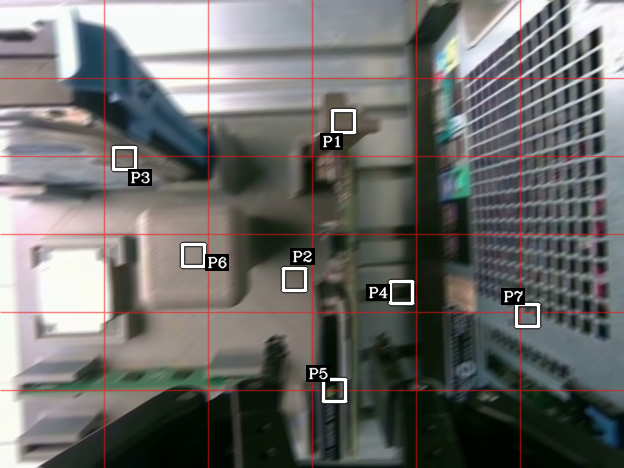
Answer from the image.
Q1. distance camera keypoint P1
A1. 12.4 cm.

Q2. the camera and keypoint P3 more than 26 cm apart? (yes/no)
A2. No.

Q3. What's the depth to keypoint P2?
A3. 24.8 cm.

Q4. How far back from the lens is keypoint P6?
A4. 10.5 cm.

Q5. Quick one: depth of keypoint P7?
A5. 15.2 cm.

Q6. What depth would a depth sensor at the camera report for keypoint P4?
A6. 25.4 cm.

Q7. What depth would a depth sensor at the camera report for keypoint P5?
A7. 17.3 cm.

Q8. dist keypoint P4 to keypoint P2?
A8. 7.1 cm.

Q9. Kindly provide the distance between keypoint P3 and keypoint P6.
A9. 6.7 cm.

